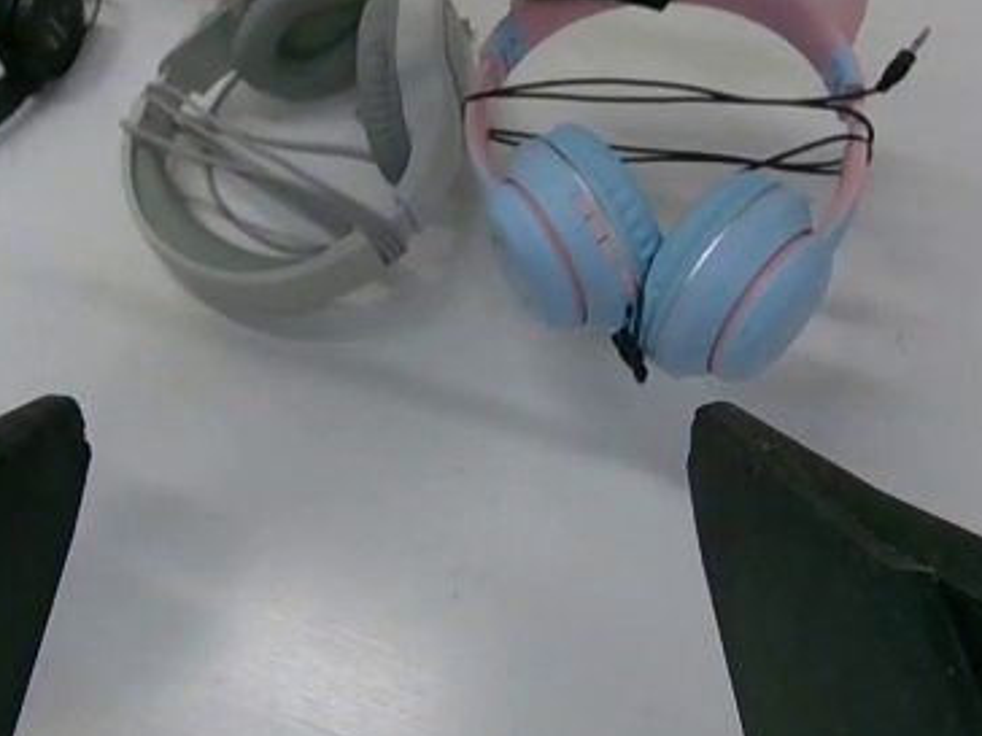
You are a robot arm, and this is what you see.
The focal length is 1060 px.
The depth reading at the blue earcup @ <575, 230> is 42 cm.
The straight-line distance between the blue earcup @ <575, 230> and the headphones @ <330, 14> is 25 cm.
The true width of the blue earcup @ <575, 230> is 6 cm.
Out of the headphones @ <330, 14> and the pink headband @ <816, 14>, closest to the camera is the pink headband.
